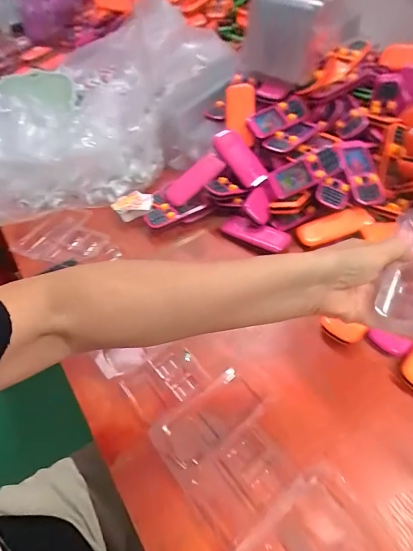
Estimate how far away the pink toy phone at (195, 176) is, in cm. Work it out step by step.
Edges: (168, 202), (219, 158)
Physical size across the view ≈ 10.9 cm
Size in pixels = √((219 - 168)² + (202 - 158)²) = 67 px
Focal length ≈ 320 px
Distance from the camera = focal length × physical size / size in pixels = 320 × 10.9 / 67 = 52.1 cm
